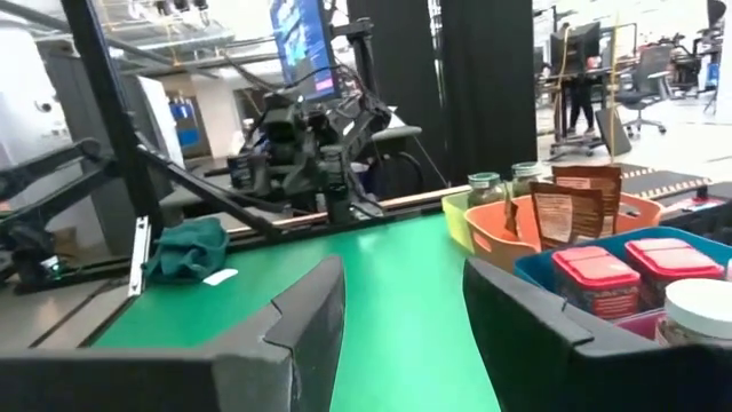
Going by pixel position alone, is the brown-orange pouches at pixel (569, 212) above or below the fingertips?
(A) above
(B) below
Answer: A
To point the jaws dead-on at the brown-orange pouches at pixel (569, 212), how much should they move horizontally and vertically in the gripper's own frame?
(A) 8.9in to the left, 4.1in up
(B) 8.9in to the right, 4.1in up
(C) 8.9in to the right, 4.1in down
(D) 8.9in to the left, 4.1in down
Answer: C
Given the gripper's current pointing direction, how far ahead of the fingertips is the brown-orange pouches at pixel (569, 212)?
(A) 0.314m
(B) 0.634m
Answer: A
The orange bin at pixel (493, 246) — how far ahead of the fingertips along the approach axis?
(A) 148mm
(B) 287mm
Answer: B
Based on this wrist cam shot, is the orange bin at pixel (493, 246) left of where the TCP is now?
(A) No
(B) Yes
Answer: A
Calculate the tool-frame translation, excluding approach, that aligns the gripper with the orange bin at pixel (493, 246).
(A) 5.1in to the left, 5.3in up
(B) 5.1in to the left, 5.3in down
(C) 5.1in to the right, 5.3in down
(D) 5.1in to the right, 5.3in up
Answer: C
